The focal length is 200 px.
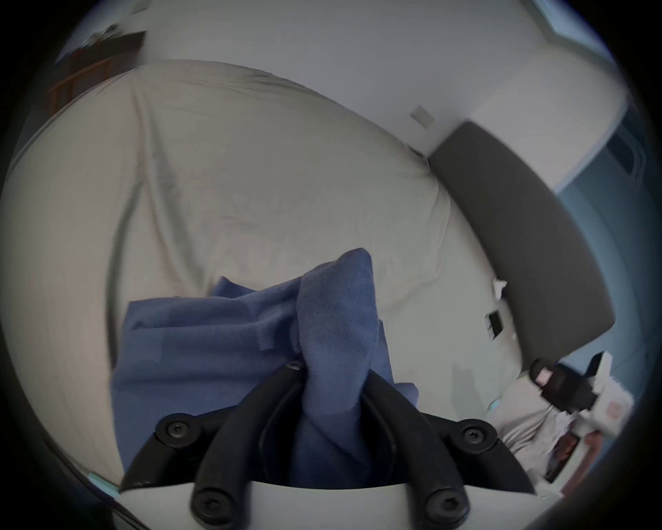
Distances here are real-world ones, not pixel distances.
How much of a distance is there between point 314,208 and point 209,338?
0.748ft

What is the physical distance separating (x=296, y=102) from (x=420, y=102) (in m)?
0.905

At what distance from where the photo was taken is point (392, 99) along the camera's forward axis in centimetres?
89.8

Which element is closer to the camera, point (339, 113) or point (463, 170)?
point (339, 113)

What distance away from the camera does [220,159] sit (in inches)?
9.47

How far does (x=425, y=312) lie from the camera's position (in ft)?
0.990

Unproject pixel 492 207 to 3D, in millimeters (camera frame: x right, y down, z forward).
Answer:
(825, -300, 757)

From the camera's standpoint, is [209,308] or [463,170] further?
[463,170]

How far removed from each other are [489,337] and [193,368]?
0.627 m

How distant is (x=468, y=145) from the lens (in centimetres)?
90.2

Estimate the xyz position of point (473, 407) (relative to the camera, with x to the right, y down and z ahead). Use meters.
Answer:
(0.280, 0.279, 0.250)

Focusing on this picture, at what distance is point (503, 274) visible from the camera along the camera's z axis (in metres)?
0.671

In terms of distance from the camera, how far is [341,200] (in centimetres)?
33.7

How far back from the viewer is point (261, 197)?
0.803 ft

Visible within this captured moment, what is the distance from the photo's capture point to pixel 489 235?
0.762 meters

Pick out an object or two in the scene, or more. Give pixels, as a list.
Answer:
- short-sleeved shirt (250, 344)

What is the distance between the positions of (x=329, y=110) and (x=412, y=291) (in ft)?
2.789

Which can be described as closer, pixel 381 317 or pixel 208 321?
pixel 208 321
